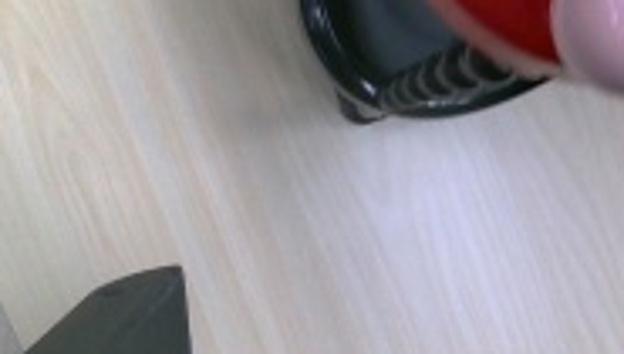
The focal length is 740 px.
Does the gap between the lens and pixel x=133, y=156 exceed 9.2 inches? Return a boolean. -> True
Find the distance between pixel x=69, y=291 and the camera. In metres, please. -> 0.458 metres
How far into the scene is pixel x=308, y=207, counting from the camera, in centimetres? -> 46.3 centimetres
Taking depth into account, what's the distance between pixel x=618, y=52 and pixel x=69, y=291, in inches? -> 15.9 inches
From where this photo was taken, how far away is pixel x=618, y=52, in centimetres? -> 11.8 centimetres
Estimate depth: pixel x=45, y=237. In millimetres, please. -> 457 millimetres
